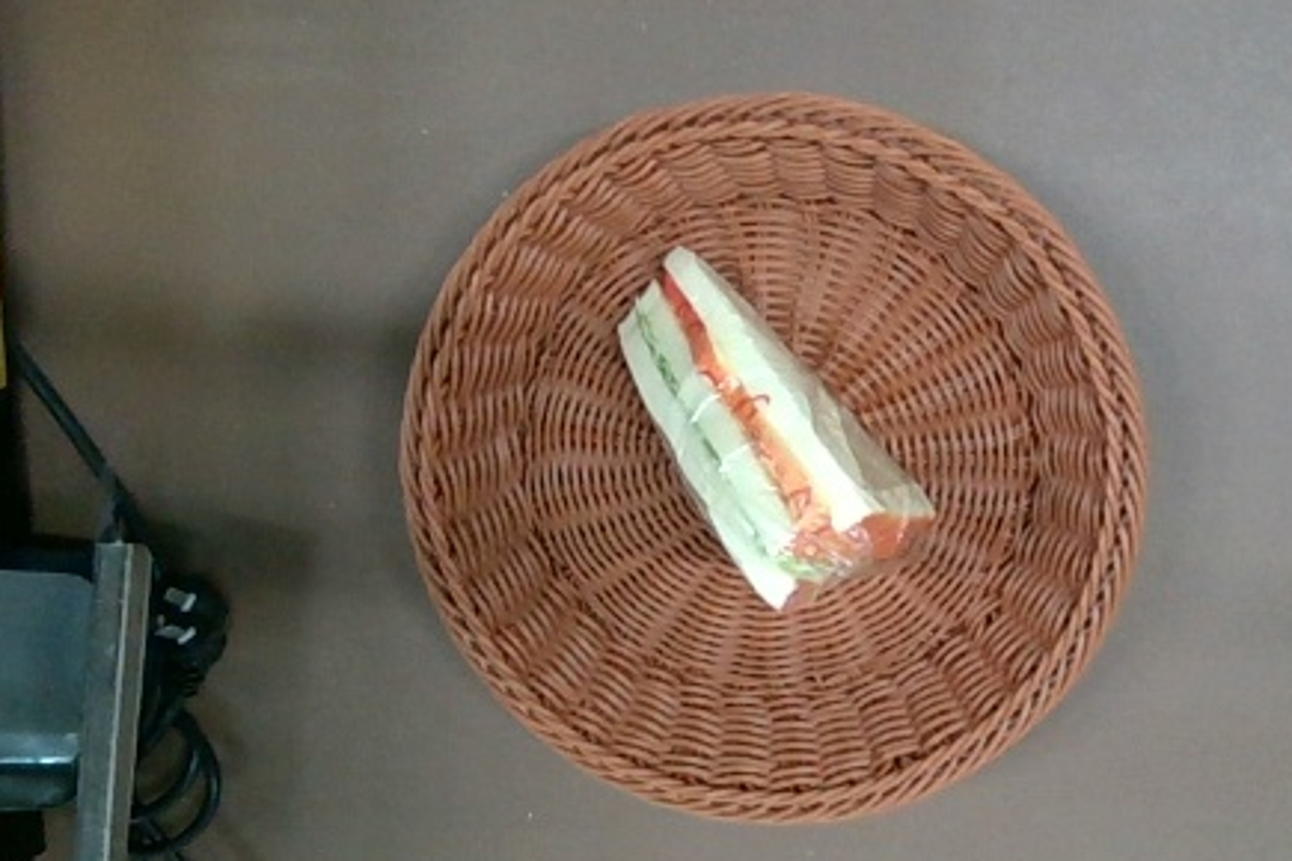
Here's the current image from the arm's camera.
In the real world, how wide is the basket?
Answer:
29.1 cm.
Could you estimate how far the basket is from the camera?
Answer:
49.2 cm.
